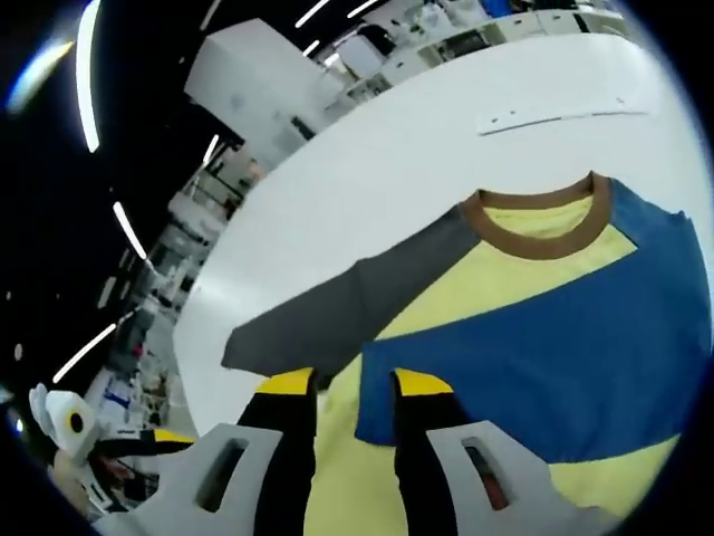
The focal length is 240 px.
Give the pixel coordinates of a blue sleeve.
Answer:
(558, 357)

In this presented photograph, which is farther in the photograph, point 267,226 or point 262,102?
point 262,102

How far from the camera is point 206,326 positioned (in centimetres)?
59.8

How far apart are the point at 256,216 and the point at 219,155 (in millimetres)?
4453

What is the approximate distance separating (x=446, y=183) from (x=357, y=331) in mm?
188

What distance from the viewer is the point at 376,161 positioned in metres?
0.40

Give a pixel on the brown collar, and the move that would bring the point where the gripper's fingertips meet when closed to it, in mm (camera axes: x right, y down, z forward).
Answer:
[536, 223], offset (133, -91, 17)

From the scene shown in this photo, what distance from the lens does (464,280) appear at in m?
0.17

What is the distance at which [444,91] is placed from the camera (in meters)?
0.40

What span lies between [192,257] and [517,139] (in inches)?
228.91

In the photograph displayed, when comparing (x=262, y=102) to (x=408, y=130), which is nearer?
(x=408, y=130)

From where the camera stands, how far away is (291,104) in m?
2.06

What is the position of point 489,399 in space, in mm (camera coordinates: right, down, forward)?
(83, 80, 111)

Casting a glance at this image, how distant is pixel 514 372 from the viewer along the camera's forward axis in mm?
109

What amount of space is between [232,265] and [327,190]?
1.494ft

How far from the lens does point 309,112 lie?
217.1 centimetres

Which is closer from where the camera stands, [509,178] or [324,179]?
[509,178]

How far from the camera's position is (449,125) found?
30.7cm

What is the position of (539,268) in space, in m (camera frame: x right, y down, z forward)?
(0.132, 0.000, 0.130)
